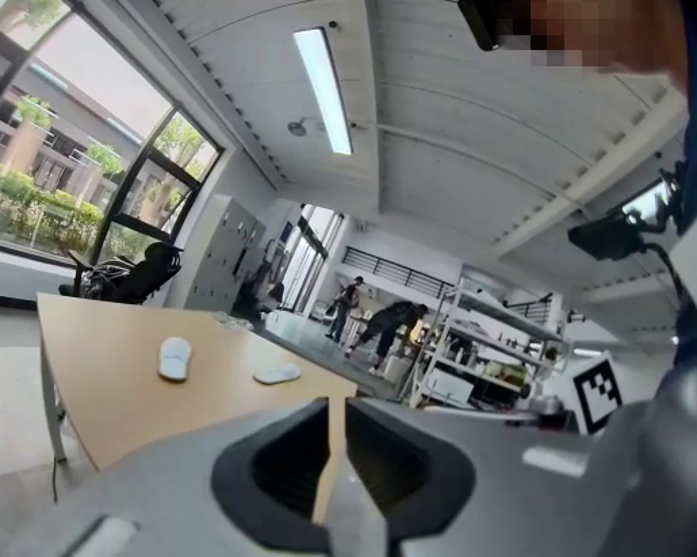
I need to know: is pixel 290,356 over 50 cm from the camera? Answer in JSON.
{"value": true}
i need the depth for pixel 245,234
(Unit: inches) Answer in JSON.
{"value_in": 101}
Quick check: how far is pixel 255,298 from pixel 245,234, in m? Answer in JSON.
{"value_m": 1.24}
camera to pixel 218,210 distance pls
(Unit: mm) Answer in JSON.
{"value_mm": 2110}
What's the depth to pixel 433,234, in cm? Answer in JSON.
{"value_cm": 293}
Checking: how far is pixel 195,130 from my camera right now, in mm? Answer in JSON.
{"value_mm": 1818}
